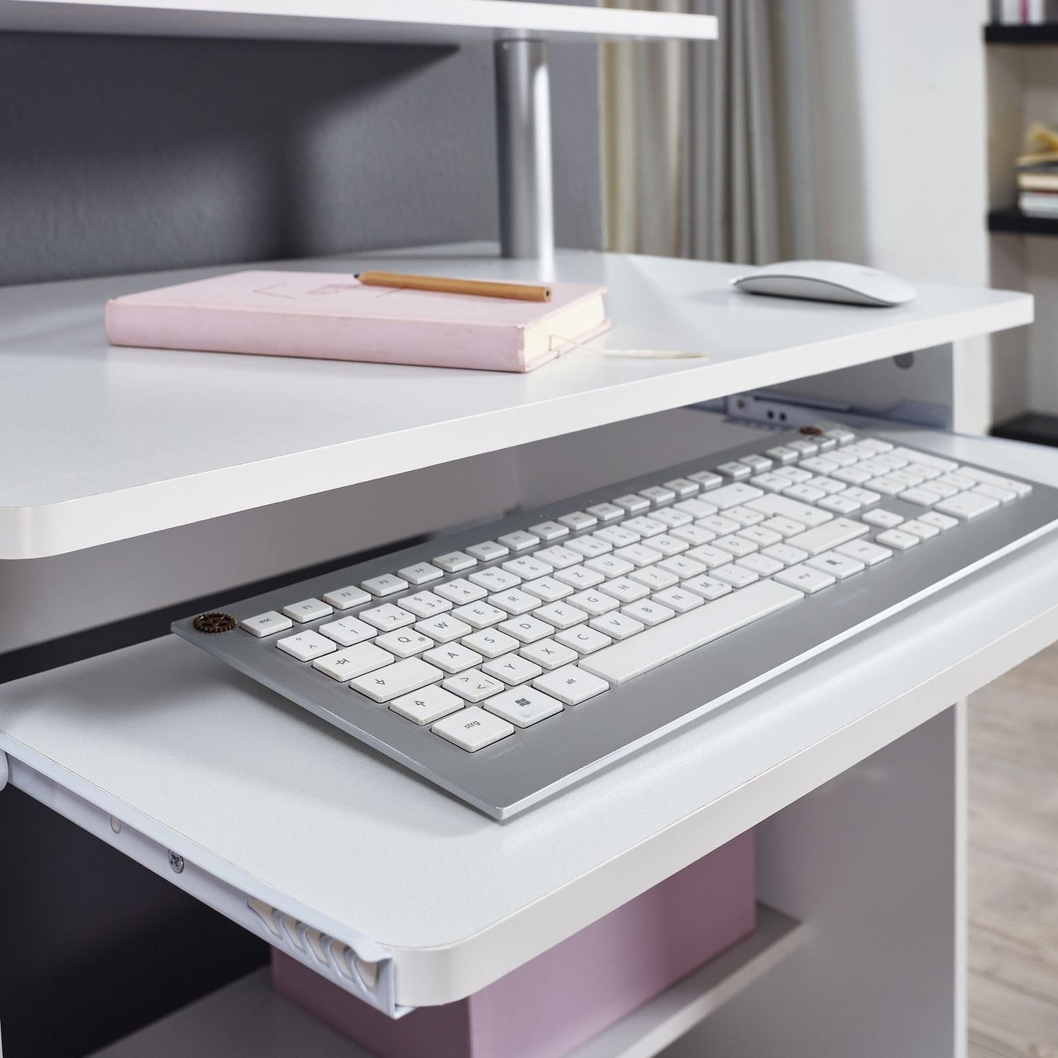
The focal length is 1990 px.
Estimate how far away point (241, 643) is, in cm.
82.2
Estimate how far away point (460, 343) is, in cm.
89.3
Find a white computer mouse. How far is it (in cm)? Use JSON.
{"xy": [826, 282], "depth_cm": 106.7}
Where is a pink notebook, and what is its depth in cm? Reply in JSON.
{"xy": [356, 323], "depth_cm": 90.3}
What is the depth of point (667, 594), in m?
0.86
